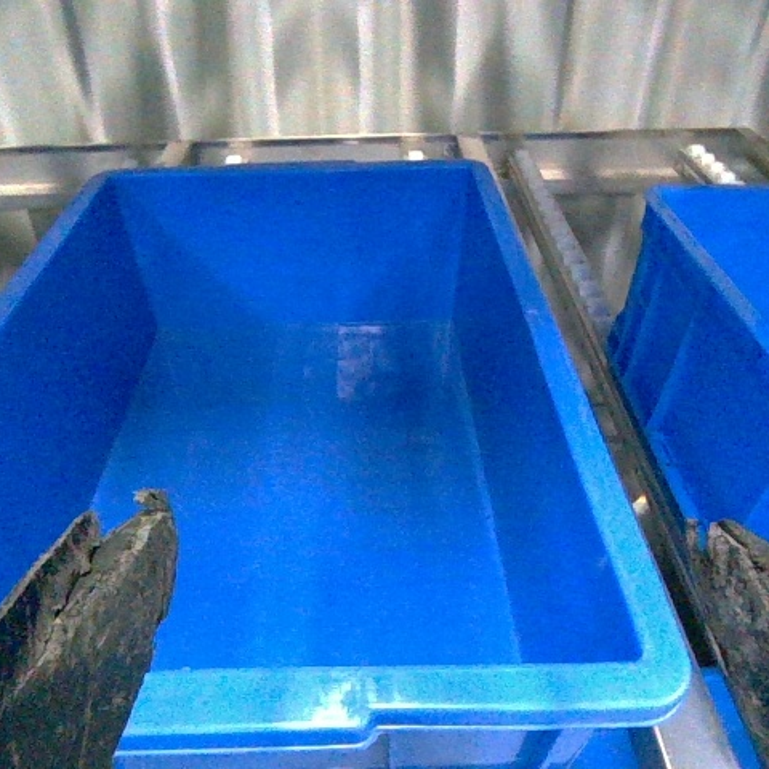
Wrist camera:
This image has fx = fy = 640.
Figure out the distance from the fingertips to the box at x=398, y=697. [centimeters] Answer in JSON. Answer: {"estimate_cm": 13.9}
